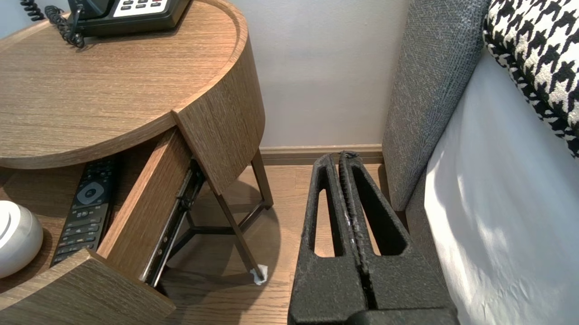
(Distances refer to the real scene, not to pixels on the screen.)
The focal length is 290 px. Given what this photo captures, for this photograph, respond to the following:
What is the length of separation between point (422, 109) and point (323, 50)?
0.970ft

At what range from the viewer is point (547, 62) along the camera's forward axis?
0.183m

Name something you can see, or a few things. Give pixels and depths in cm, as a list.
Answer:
- floor (289, 180): 103.8 cm

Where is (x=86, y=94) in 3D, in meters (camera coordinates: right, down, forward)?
(-0.222, -0.075, 0.313)

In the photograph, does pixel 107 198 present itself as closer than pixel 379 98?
Yes

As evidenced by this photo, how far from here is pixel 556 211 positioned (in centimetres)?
23.4

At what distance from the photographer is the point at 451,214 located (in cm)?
41.6

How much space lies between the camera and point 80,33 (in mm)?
380

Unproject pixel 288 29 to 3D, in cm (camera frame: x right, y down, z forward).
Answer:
(-0.7, -27.4, 59.6)

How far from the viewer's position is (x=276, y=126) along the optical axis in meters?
0.844

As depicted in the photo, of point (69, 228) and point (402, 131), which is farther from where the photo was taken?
point (402, 131)

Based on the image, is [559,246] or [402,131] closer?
[559,246]

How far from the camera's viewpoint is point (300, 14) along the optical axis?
56.7 cm

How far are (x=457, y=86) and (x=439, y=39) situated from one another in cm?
5.9

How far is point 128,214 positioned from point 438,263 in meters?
0.461

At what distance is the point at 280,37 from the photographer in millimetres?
614

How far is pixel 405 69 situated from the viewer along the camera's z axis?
502mm

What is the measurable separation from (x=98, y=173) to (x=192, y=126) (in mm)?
172
